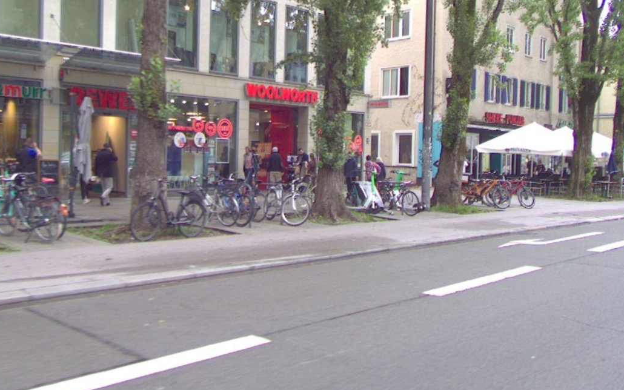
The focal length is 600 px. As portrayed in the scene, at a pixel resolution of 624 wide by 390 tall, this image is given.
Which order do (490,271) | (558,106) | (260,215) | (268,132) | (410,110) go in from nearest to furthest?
(490,271)
(260,215)
(268,132)
(410,110)
(558,106)

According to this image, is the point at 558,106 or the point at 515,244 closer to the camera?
the point at 515,244

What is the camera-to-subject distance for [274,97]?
76.5 feet

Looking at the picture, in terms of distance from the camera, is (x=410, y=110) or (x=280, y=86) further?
(x=410, y=110)

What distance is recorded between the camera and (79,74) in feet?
56.2

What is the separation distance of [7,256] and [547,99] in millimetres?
40365

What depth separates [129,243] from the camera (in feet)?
32.3

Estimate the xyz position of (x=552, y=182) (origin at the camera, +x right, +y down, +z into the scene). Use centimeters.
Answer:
(1122, -63, 3077)

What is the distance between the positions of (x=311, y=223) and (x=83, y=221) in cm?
515

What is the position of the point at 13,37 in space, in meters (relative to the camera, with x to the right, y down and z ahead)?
(-7.66, -3.90, 14.37)

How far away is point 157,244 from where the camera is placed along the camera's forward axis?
32.8ft

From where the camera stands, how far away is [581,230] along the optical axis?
1569 cm

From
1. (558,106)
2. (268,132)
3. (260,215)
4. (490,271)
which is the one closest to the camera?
(490,271)

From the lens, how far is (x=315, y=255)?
9.91m

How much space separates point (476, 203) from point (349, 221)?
24.2 ft

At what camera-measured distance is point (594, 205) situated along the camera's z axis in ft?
79.1

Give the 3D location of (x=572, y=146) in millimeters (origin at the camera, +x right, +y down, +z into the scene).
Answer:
(11439, -2120, 28973)

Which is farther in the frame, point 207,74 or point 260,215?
point 207,74

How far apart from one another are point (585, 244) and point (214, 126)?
12.6m

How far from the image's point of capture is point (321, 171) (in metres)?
16.0

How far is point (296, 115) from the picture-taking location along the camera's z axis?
2570 centimetres

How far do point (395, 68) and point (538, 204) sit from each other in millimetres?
14035

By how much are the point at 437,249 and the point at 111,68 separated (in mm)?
11588
